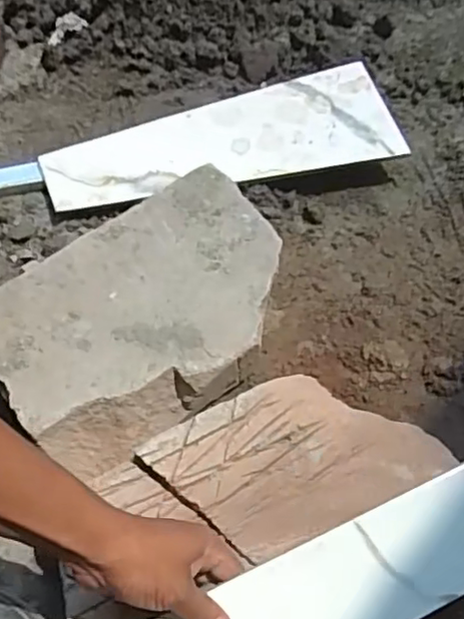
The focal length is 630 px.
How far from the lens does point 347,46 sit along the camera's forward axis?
0.87 meters

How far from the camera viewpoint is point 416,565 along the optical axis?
45.4cm

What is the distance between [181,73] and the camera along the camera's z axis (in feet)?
2.76

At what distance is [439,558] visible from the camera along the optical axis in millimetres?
456

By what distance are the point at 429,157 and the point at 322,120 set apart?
0.14 m

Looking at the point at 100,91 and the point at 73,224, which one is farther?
the point at 100,91

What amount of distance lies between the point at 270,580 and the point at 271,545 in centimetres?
4.2

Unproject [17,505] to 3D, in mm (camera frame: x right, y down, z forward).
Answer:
(-126, 116, 369)

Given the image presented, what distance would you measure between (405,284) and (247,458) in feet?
0.97

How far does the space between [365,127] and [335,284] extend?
0.20 meters

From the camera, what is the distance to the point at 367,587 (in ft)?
1.47

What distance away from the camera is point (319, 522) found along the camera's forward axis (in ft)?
1.62

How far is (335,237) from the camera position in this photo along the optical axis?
72.9cm

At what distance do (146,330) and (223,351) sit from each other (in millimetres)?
73

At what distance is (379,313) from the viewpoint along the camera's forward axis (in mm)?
675

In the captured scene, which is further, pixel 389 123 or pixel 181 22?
pixel 181 22

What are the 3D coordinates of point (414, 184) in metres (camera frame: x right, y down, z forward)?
(0.223, -0.149, 0.770)

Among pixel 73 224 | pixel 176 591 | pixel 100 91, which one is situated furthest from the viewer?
pixel 100 91

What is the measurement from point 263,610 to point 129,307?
293 mm

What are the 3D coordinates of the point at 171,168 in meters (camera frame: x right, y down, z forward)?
(-0.065, -0.154, 0.730)

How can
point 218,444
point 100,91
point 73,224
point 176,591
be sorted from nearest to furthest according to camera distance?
point 176,591, point 218,444, point 73,224, point 100,91

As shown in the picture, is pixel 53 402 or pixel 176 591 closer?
pixel 176 591

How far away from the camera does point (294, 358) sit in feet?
2.13
